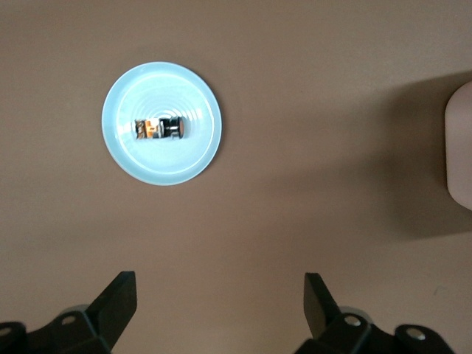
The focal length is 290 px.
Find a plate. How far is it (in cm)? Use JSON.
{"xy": [158, 90], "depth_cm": 43.6}
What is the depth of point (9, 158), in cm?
47.1
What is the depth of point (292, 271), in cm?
50.0
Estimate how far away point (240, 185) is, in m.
0.47
